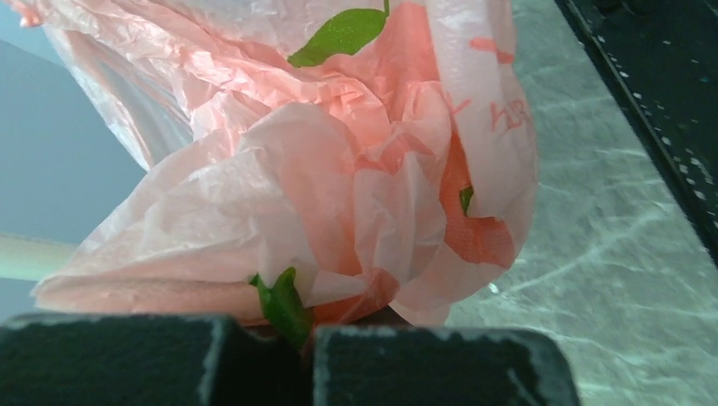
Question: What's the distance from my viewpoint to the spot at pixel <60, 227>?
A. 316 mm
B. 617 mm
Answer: B

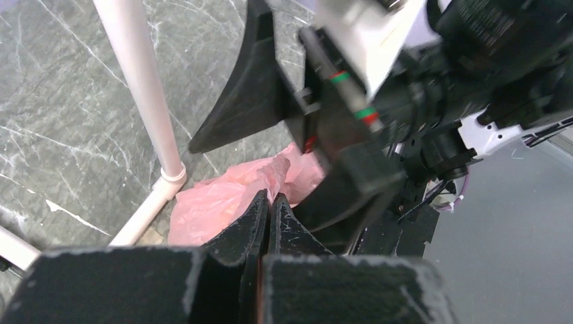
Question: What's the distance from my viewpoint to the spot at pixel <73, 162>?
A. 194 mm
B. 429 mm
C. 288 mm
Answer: B

